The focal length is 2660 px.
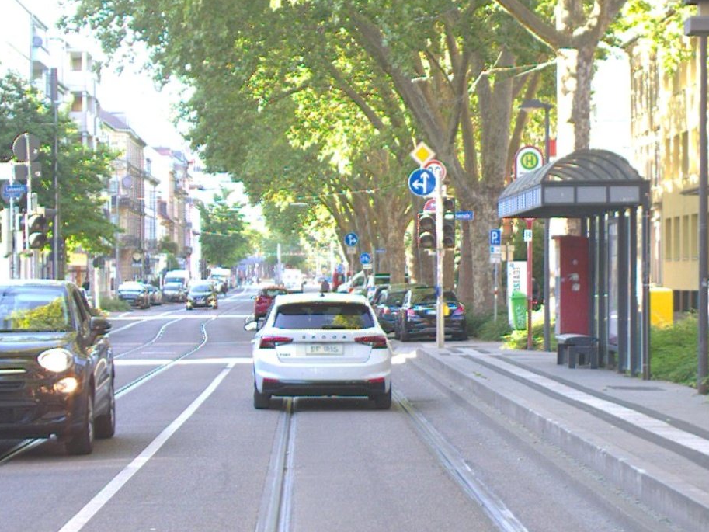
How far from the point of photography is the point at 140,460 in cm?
2272

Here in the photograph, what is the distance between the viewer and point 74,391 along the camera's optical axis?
77.2 ft

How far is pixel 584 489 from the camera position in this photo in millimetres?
19056

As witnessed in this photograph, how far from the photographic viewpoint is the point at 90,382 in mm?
23674

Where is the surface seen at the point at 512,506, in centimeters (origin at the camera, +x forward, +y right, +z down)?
(1837, 109, 165)

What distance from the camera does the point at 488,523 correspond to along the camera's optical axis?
56.0ft

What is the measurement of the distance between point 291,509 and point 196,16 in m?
58.7

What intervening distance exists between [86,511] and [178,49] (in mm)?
56861

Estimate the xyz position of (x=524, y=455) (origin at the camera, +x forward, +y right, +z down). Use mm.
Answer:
(23231, 1484, 1646)

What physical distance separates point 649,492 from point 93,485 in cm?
452

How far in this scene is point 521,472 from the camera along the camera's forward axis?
69.6ft

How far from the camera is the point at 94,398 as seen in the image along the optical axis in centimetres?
2339

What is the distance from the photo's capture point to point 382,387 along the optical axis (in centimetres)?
3207

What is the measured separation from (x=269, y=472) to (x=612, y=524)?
5.30 m

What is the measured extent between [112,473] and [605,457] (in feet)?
12.7

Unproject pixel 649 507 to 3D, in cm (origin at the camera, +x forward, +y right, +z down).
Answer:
(1640, 182, 148)

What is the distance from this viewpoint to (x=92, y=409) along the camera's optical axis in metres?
23.6
